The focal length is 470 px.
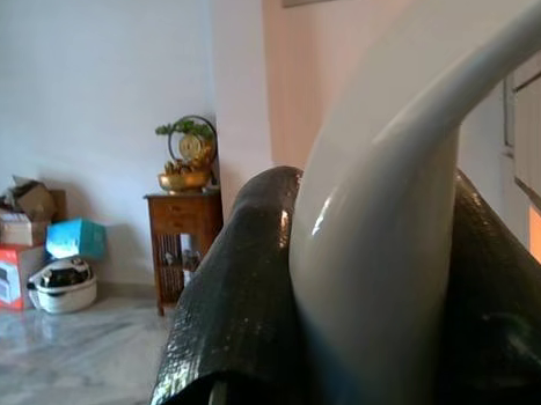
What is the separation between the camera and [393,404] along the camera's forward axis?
6.2 centimetres

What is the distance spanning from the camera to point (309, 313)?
5.9 cm

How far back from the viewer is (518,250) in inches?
2.54

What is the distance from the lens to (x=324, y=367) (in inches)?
2.41

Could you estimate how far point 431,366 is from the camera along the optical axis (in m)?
0.063

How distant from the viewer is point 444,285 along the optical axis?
0.197 feet

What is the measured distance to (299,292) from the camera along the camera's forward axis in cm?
6.0

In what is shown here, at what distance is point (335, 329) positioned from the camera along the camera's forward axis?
0.058 meters

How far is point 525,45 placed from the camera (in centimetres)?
6.0
